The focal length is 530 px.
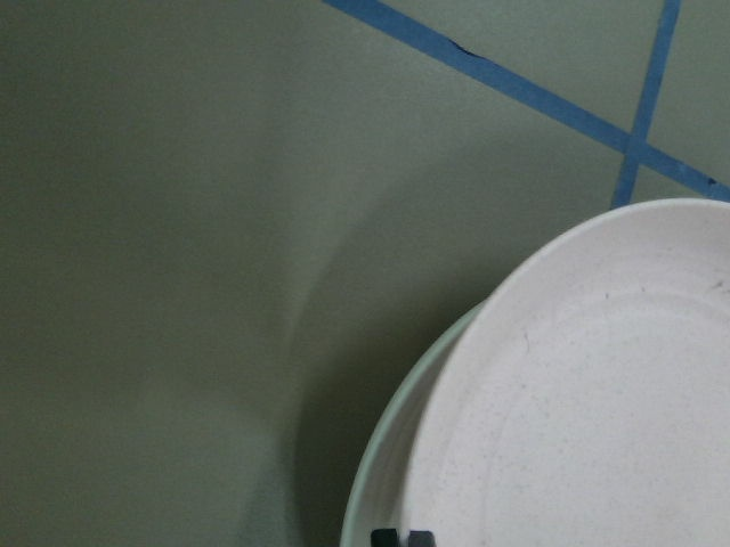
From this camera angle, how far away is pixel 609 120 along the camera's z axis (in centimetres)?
23.3

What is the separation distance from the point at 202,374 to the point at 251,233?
0.05 m

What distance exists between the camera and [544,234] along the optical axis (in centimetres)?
22.5

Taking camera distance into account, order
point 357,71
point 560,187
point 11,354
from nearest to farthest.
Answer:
point 11,354 → point 357,71 → point 560,187

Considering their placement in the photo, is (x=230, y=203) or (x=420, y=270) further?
(x=420, y=270)

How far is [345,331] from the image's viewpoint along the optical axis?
197 mm

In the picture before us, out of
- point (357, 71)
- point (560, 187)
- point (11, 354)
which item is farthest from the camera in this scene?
point (560, 187)

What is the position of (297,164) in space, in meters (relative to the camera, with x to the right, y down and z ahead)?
(-0.024, -0.040, 0.187)

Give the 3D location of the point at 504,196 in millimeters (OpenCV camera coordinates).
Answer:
(57, -33, 217)

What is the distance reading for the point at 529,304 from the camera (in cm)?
18.5

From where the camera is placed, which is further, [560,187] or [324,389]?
[560,187]

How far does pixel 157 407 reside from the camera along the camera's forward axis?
0.578 feet

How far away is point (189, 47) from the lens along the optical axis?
174 millimetres

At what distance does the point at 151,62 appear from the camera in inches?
6.69

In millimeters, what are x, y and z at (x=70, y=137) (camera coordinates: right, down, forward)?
(-91, -43, 163)

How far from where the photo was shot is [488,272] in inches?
8.52

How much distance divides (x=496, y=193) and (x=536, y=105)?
4.1 cm

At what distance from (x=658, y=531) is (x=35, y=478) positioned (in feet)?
0.74

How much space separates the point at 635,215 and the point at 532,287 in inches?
1.72

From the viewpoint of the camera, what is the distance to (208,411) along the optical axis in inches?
7.16

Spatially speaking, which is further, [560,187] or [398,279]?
[560,187]

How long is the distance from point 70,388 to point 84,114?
0.281 feet

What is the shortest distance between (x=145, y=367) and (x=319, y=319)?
6.0cm
